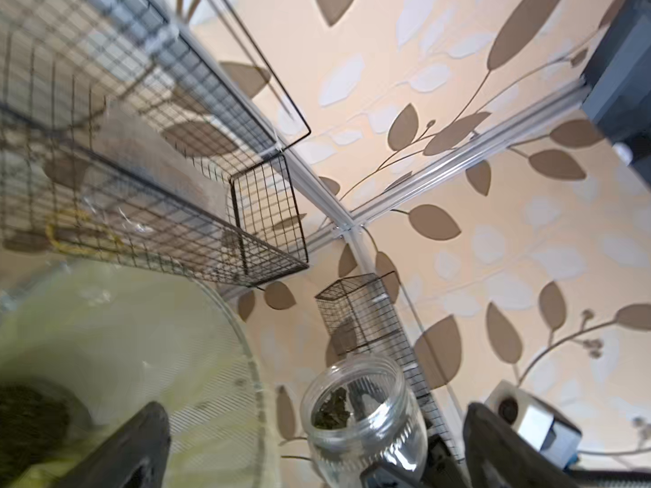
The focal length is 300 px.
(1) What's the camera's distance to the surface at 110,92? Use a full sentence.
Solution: The z-distance from the camera to the surface at 110,92 is 0.279 meters.
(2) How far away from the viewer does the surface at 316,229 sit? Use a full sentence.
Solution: The estimated depth of the surface at 316,229 from the camera is 0.730 meters.
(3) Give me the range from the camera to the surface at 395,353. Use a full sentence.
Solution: By my estimate, the surface at 395,353 is 0.623 meters from the camera.
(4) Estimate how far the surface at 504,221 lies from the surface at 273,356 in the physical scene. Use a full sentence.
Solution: The segment joining the surface at 273,356 and the surface at 504,221 has a length of 0.602 meters.
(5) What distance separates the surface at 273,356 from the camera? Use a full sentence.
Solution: The distance between the camera and the surface at 273,356 comes out to 0.753 meters.
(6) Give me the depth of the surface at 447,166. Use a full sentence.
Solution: From the lens, the surface at 447,166 is about 0.673 meters away.
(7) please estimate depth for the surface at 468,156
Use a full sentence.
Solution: The camera sees the surface at 468,156 at a depth of 0.658 meters.
